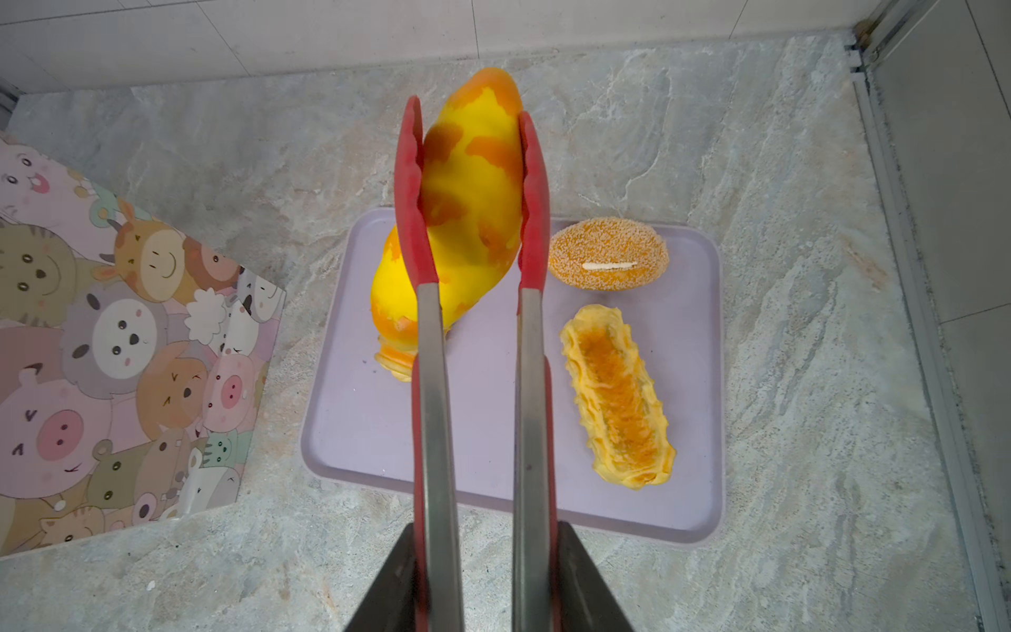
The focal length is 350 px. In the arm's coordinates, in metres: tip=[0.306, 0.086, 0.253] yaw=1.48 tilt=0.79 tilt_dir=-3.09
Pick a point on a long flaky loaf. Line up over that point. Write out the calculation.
Long flaky loaf: pixel (618, 405)
Where the gripper would land: (482, 545)
Gap right in the image ~ 0.083 m
Gap up in the image ~ 0.060 m
Image right, in the arm's axes = (cos(yaw), sin(yaw)) = (cos(1.48), sin(1.48)) = (0.091, 0.996)
Image up, in the arm's axes = (-sin(yaw), cos(yaw)) = (-0.996, 0.091)
Move = gap right * image right + gap up * image up = 0.083 * (0.091, 0.996) + 0.060 * (-0.996, 0.091) = (-0.052, 0.088) m
New position = tip + move = (0.306, 0.086) + (-0.052, 0.088) = (0.254, 0.174) m
Length of the move = sqrt((-0.052)**2 + 0.088**2) = 0.102 m
Lined up before moving (within 0.02 m)? 0.102 >= 0.02, so no
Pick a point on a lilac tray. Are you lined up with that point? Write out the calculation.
Lilac tray: pixel (372, 437)
Where the gripper would land: (482, 545)
Gap right in the image ~ -0.139 m
Gap up in the image ~ 0.042 m
Image right, in the arm's axes = (cos(yaw), sin(yaw)) = (cos(1.48), sin(1.48)) = (0.091, 0.996)
Image up, in the arm's axes = (-sin(yaw), cos(yaw)) = (-0.996, 0.091)
Move = gap right * image right + gap up * image up = -0.139 * (0.091, 0.996) + 0.042 * (-0.996, 0.091) = (-0.054, -0.135) m
New position = tip + move = (0.306, 0.086) + (-0.054, -0.135) = (0.252, -0.049) m
Length of the move = sqrt((-0.054)**2 + (-0.135)**2) = 0.145 m
Lined up (within 0.02 m)? 0.145 >= 0.02, so no
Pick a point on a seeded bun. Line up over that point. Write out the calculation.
Seeded bun: pixel (608, 259)
Where the gripper would land: (482, 545)
Gap right in the image ~ 0.085 m
Gap up in the image ~ 0.176 m
Image right, in the arm's axes = (cos(yaw), sin(yaw)) = (cos(1.48), sin(1.48)) = (0.091, 0.996)
Image up, in the arm's axes = (-sin(yaw), cos(yaw)) = (-0.996, 0.091)
Move = gap right * image right + gap up * image up = 0.085 * (0.091, 0.996) + 0.176 * (-0.996, 0.091) = (-0.168, 0.101) m
New position = tip + move = (0.306, 0.086) + (-0.168, 0.101) = (0.138, 0.187) m
Length of the move = sqrt((-0.168)**2 + 0.101**2) = 0.196 m
Lined up before moving (within 0.02 m)? 0.196 >= 0.02, so no
